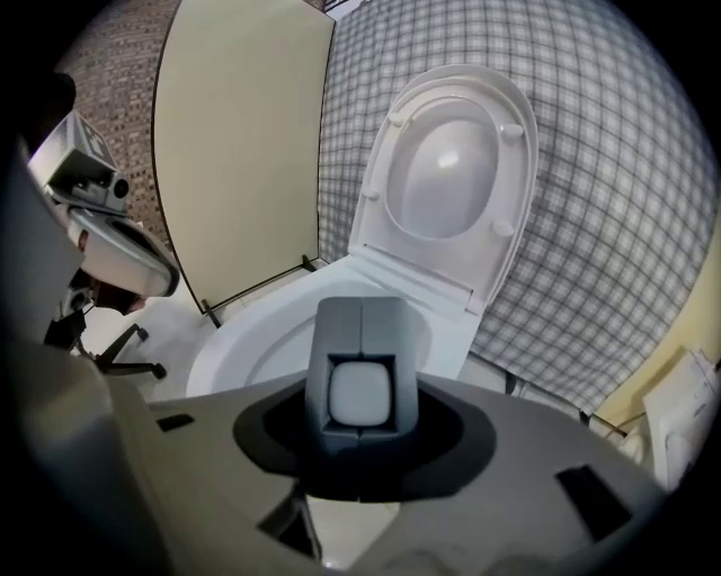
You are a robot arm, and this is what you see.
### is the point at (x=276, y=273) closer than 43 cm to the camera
no

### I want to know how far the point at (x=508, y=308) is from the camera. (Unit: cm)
51.3 cm

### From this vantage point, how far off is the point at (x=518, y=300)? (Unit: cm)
47.9 cm

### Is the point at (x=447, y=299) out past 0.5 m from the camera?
no

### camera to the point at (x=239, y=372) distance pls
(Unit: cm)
21.9 cm

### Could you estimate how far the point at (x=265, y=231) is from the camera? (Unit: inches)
34.4 in

